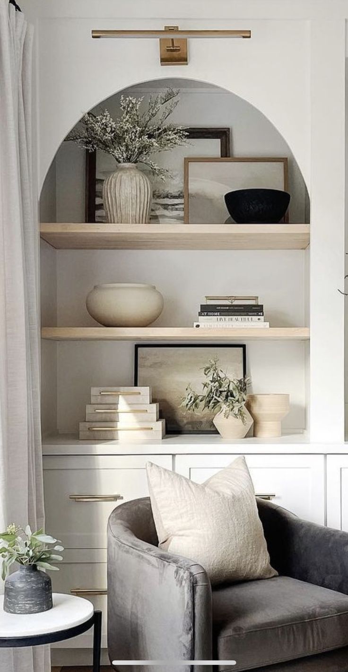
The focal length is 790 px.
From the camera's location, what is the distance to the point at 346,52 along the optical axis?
3221 mm

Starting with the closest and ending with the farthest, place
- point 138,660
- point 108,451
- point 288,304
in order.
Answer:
point 138,660 < point 108,451 < point 288,304

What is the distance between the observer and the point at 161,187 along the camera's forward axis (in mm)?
3674

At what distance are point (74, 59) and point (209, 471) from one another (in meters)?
1.76

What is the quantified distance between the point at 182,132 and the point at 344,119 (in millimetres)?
724

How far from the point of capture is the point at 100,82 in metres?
3.22

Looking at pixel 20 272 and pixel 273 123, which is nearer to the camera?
pixel 20 272

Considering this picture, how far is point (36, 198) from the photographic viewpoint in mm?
3154

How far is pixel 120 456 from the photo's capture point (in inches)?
123

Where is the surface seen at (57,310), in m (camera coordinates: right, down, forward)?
(-0.54, -0.12, 3.69)

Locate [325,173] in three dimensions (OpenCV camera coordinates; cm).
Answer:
(62, -66, 321)

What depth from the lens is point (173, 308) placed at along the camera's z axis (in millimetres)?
3695

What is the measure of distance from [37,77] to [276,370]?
1.66 meters

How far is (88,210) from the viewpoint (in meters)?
3.62

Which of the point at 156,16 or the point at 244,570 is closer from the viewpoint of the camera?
the point at 244,570

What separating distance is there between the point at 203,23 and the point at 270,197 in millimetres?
756

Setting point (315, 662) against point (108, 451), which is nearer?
point (315, 662)

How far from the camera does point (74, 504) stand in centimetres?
313

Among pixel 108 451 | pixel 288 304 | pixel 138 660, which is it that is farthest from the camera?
pixel 288 304

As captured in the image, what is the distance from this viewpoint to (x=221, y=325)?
3.28 metres

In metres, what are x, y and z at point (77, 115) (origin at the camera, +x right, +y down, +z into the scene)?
(-0.39, -0.90, 3.22)

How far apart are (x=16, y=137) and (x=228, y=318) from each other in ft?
3.72

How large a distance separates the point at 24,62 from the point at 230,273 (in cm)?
132
